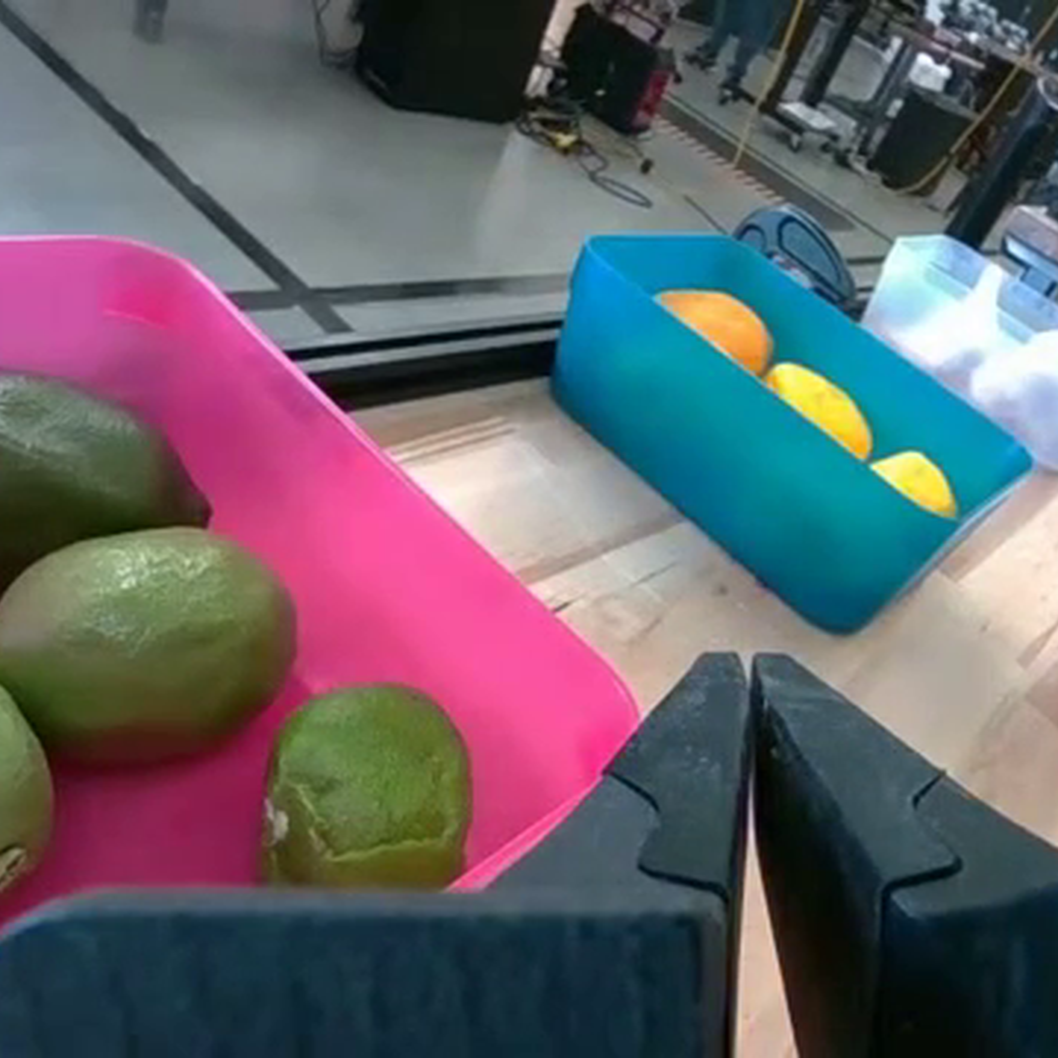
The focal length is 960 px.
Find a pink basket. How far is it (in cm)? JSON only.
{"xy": [95, 310], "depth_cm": 22.9}
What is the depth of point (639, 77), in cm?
412.3
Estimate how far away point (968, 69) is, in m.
5.260
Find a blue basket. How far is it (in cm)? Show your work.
Pixel: (800, 512)
Edge pixels: (582, 249), (939, 555)
Size in pixels = √((939 - 582)² + (555 - 249)²) = 470 px
True size ≈ 17.5 cm
Depth = focal length · true size / size in pixels = 960 · 17.5 / 470 = 35.7 cm
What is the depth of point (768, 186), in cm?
459.3
